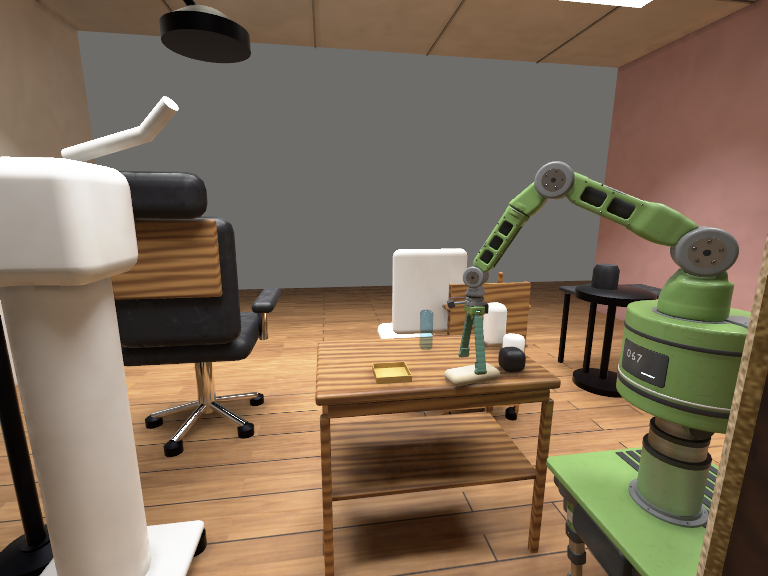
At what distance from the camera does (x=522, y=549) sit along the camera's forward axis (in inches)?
62.58

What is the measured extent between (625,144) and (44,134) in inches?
246.44

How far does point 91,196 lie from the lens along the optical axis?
40.15 inches

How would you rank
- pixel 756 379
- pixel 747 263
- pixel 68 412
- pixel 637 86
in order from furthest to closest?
1. pixel 637 86
2. pixel 747 263
3. pixel 68 412
4. pixel 756 379

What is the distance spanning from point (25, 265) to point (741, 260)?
489.7 cm

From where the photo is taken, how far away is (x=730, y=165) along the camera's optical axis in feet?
11.657

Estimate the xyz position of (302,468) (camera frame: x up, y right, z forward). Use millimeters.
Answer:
(-989, -446, 2078)

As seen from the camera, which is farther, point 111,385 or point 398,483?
point 398,483

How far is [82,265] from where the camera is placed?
101.2cm

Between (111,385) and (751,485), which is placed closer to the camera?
(751,485)

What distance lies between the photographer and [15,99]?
3.101m

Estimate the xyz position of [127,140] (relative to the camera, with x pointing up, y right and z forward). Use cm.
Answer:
(45.5, -79.2, 117.1)

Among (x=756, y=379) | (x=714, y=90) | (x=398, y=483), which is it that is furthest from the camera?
(x=714, y=90)

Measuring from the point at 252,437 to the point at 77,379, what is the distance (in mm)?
1416

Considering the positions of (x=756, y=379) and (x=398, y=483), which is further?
(x=398, y=483)

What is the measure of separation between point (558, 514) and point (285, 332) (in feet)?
10.761

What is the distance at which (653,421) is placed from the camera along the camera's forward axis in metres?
1.149

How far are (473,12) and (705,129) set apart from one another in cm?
257.6

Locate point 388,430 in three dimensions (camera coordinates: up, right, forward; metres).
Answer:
(-0.678, 0.021, 1.805)

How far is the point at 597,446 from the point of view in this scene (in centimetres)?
228.5

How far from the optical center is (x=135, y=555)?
4.301ft

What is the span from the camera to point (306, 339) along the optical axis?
13.538ft

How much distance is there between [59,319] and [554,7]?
4.289 m
